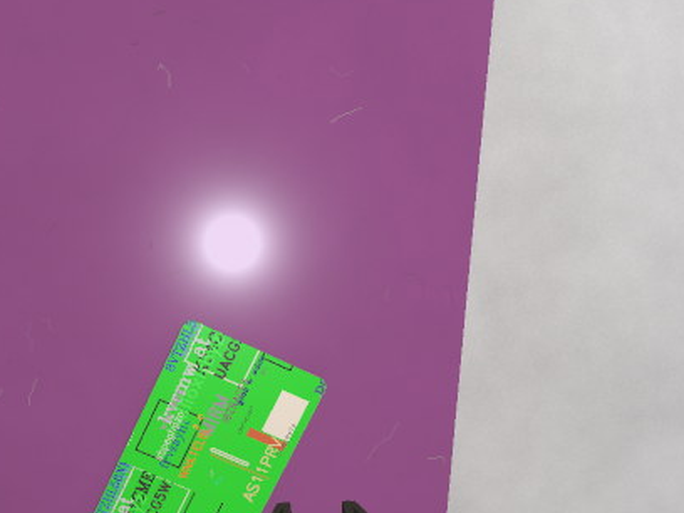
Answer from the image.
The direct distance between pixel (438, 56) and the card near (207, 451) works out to 153 mm.
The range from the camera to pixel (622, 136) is 204 mm.
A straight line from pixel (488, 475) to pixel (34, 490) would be 164 mm long.
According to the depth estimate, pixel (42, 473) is 179 mm from the camera.
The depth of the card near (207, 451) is 188 mm.
